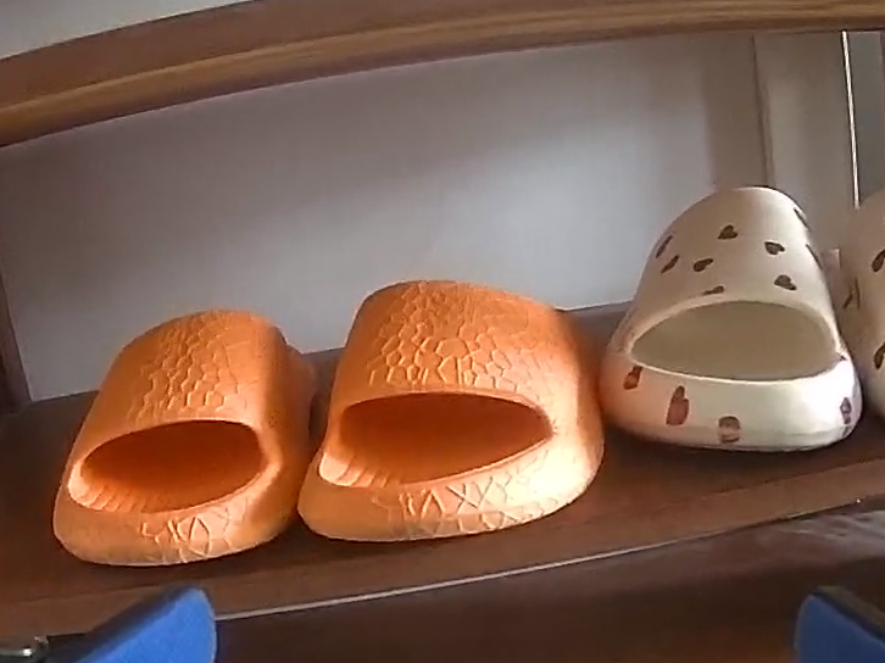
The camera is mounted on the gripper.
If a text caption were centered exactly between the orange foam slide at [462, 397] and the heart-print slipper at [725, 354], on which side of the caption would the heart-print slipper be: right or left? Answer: right
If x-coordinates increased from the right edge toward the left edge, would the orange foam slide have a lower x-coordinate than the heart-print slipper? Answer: no
